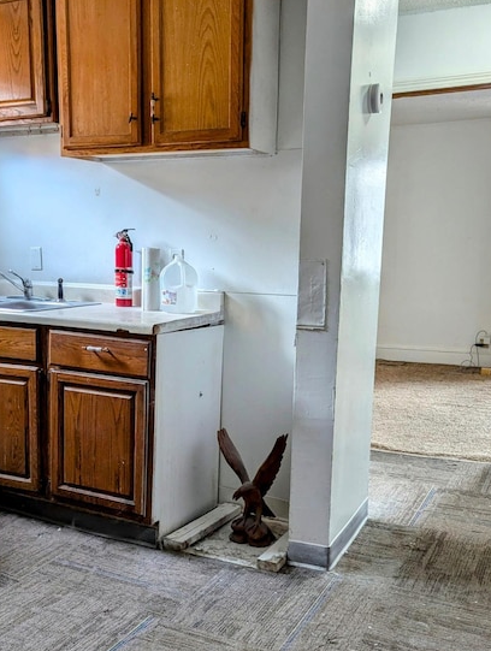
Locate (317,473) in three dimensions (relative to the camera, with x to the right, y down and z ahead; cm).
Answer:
(26, 55, 260)

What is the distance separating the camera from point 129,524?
2.81m

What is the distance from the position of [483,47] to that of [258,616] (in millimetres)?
3002

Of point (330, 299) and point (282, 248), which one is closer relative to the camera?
point (330, 299)

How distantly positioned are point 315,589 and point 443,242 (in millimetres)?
5088

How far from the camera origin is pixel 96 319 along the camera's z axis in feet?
9.15

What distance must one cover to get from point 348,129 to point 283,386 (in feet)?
3.75

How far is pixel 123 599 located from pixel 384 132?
2.06m

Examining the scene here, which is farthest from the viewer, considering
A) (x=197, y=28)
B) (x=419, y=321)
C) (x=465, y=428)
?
(x=419, y=321)

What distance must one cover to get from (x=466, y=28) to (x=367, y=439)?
218 cm

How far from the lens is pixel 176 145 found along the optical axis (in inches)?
116

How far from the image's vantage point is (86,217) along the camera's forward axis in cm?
352

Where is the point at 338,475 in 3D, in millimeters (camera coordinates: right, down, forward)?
(353, 572, 2676)

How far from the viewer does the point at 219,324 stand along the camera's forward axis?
10.4 feet

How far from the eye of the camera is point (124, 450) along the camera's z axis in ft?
9.02

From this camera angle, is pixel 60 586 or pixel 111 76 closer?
pixel 60 586

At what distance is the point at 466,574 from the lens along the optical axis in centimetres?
263

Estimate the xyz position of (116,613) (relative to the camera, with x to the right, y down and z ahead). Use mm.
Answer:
(-422, 939, 2239)

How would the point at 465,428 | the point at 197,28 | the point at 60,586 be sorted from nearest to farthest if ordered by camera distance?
the point at 60,586
the point at 197,28
the point at 465,428

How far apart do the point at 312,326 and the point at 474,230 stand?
473 cm

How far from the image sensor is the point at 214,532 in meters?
2.97

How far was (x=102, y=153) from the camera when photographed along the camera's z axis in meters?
3.14

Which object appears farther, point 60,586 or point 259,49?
point 259,49
